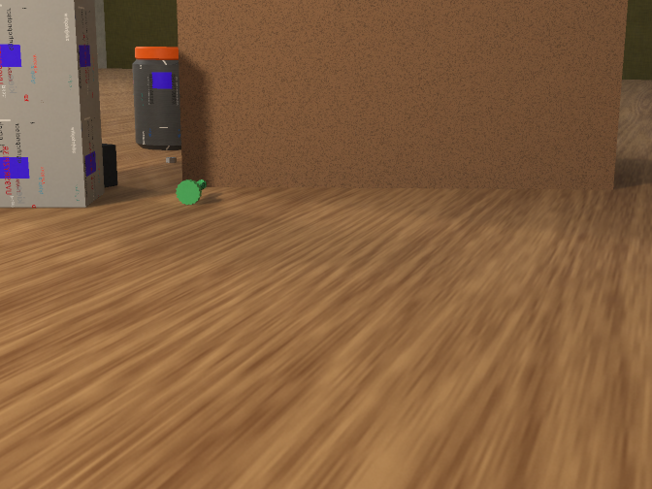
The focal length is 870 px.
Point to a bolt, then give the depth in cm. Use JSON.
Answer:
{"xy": [190, 191], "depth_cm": 67.7}

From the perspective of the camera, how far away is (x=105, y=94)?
2.17m

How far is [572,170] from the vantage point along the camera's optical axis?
763 mm

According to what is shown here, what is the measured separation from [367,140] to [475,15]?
140 mm

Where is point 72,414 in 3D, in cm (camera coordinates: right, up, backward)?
(-8.5, -5.7, -29.4)

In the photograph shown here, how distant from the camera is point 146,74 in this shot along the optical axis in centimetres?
101.2

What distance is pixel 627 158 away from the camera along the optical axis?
987 mm

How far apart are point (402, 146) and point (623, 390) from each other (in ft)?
1.53

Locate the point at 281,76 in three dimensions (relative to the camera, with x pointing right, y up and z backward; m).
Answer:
(-0.038, 0.144, -0.745)

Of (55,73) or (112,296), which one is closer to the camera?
(112,296)

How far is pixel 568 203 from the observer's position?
69.7 centimetres

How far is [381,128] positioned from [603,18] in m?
0.21

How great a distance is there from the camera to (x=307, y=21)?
2.412 feet

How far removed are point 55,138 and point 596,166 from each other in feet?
1.48

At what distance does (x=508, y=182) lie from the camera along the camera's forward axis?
30.13 inches

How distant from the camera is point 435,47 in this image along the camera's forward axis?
0.74 metres
